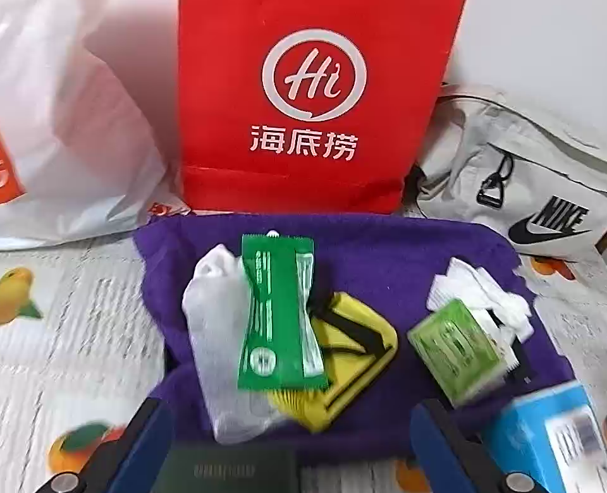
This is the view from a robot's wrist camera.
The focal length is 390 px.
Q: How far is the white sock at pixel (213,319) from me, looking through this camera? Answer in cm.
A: Close to 23.6 cm.
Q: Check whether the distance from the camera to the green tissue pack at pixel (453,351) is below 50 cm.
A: Yes
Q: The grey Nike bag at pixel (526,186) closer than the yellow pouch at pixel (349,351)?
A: No
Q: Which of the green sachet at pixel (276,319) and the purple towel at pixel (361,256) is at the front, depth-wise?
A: I'd say the green sachet.
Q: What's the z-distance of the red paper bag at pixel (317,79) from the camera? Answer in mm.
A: Looks like 304 mm.
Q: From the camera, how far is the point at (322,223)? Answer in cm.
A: The depth is 36.0 cm.
